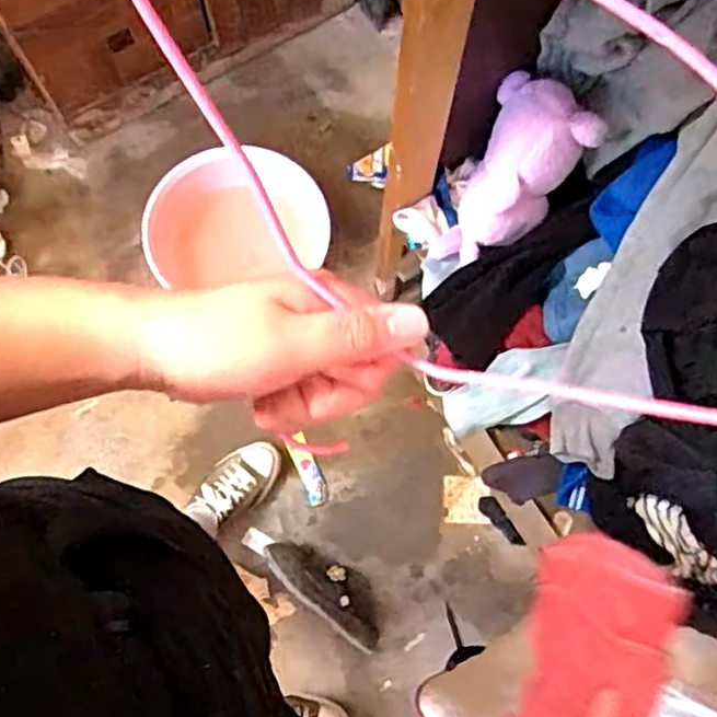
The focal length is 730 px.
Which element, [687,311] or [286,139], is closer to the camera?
[687,311]

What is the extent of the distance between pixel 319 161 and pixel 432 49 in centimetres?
102.3

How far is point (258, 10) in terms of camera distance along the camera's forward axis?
164.0 cm

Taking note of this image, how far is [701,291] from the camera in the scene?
2.677 ft

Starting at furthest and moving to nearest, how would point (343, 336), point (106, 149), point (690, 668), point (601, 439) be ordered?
1. point (106, 149)
2. point (601, 439)
3. point (690, 668)
4. point (343, 336)

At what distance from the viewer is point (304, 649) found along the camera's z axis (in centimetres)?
131.9

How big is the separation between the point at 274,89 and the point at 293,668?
4.080 feet

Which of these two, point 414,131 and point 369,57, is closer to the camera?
point 414,131

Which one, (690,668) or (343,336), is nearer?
(343,336)

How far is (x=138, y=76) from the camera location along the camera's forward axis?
160.5cm

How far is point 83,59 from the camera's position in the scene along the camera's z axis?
5.003 feet

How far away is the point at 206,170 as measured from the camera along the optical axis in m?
1.51

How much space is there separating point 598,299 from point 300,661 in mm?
841

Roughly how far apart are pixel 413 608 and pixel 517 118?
0.90m

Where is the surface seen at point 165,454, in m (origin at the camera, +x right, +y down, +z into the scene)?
(-0.389, 0.195, 1.474)

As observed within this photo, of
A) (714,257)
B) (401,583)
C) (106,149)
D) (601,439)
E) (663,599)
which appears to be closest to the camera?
(663,599)

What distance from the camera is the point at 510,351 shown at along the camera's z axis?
0.96 metres

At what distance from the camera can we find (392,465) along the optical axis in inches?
57.64

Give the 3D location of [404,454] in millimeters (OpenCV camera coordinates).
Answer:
(93, 195, 1470)

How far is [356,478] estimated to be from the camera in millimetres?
1452

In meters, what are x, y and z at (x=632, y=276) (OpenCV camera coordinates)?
(0.322, -0.096, 0.862)

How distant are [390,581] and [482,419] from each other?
55.1 cm

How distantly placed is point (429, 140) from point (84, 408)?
920 mm
